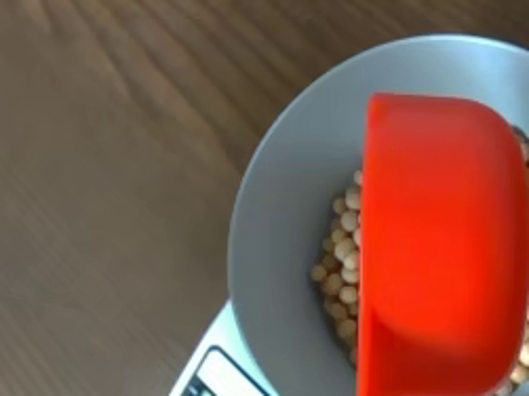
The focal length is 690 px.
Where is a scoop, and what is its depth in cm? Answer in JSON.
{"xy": [447, 241], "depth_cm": 10.0}
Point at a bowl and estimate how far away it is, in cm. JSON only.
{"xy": [479, 70], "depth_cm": 19.2}
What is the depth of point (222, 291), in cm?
30.9
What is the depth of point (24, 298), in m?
0.357
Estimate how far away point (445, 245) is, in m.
0.099
